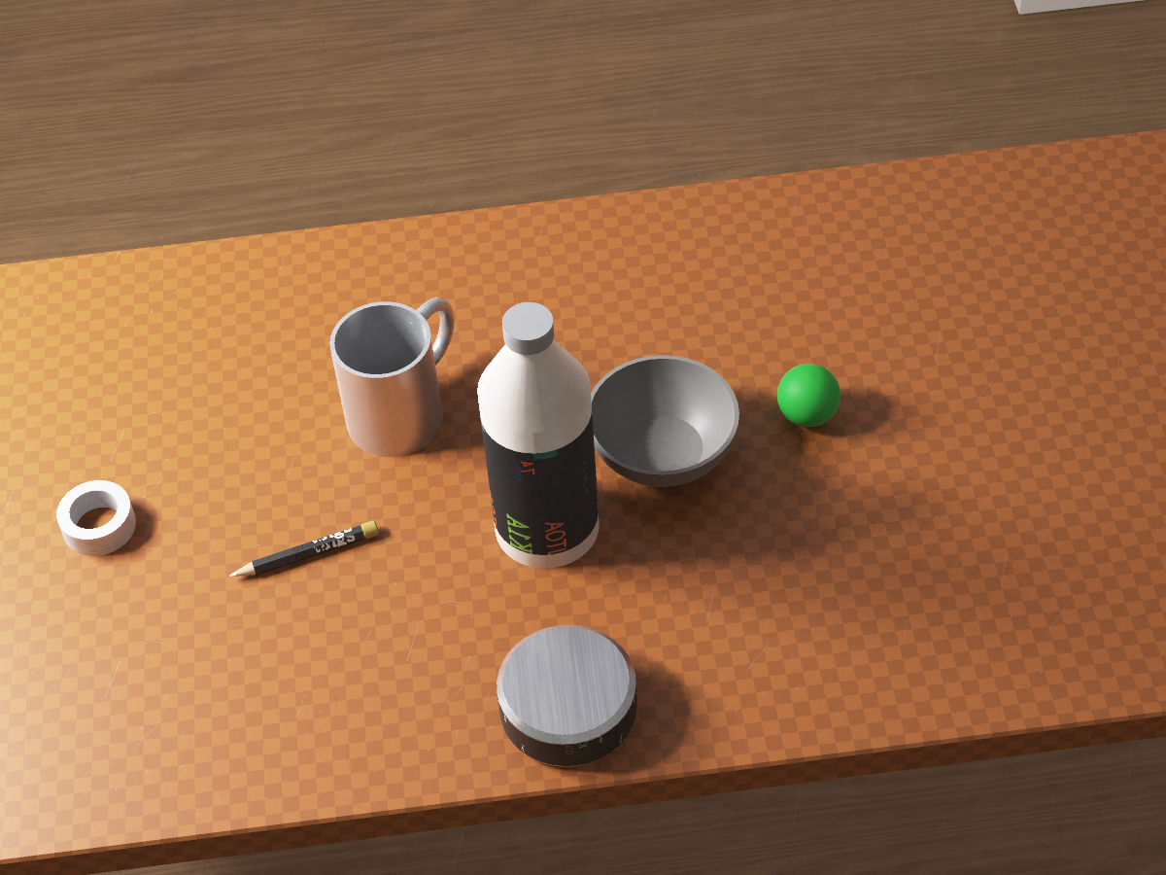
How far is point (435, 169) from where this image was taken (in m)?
2.578

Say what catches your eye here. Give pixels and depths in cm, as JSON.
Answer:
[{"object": "bowl", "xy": [663, 420], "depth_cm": 145.6}, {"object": "mug", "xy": [397, 397], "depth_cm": 140.5}]

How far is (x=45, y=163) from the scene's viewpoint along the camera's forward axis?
2.614 m

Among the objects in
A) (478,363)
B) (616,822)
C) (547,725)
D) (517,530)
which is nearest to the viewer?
(547,725)

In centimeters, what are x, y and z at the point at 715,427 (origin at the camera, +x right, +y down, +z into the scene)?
(9.0, -0.7, 143.9)

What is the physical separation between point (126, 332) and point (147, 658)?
0.283 m

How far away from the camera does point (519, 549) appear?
1380 mm

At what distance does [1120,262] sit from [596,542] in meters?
0.447

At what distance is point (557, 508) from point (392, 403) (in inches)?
5.74

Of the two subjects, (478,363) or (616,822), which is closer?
(478,363)

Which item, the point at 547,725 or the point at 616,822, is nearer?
the point at 547,725

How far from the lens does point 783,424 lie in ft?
4.774

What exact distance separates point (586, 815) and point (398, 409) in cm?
72.6

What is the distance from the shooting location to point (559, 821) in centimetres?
202.1

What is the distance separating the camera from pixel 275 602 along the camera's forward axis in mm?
1381

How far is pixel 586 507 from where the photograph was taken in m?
1.361

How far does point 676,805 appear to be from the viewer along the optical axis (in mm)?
2025

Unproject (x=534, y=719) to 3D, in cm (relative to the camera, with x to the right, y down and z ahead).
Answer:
(-2.9, 16.9, 127.7)
